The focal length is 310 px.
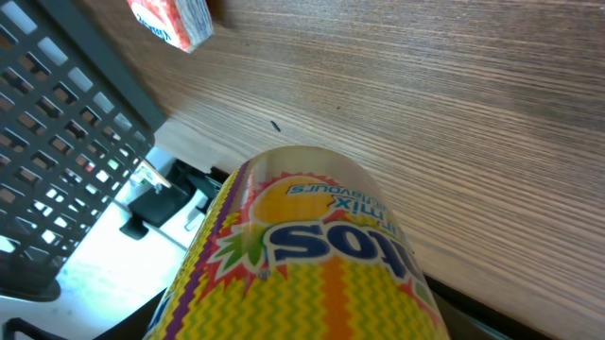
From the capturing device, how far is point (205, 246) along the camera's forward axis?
6.7 cm

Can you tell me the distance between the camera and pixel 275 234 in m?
0.061

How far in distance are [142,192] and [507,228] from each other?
267.3cm

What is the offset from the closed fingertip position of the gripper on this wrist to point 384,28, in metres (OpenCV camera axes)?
(0.038, -0.098, 0.042)

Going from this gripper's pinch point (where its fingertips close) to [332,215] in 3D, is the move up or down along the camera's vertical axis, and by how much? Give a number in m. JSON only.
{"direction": "up", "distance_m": 0.025}

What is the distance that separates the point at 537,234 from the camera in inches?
7.26

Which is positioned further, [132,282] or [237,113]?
[132,282]

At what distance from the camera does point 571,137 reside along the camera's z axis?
0.412 feet

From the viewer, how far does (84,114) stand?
35.3 cm

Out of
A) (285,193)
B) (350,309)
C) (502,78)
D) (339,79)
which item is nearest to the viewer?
(350,309)

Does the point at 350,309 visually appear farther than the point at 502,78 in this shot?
No

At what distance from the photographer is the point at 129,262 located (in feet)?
8.022

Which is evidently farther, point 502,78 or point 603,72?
point 502,78

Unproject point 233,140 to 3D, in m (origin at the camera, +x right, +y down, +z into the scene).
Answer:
(-0.078, -0.034, 0.361)

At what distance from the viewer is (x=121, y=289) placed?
241.5 centimetres

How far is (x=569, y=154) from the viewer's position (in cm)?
13.2

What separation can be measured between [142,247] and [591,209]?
2.810 metres

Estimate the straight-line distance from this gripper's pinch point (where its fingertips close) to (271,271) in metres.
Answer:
0.045

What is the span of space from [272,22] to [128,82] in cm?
29.8

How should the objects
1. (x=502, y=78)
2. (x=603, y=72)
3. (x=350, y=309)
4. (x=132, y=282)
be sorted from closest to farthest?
(x=350, y=309) → (x=603, y=72) → (x=502, y=78) → (x=132, y=282)

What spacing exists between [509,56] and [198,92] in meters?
0.266

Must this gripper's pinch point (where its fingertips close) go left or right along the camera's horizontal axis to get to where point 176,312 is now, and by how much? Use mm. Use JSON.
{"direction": "left", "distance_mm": 22}

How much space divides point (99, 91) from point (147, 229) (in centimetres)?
243.5

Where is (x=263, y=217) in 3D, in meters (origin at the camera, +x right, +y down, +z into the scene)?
(-0.008, 0.011, 0.067)

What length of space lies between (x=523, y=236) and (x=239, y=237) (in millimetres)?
206

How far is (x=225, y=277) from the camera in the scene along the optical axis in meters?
0.055

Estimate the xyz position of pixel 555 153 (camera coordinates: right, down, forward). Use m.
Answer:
(0.114, -0.007, 0.136)
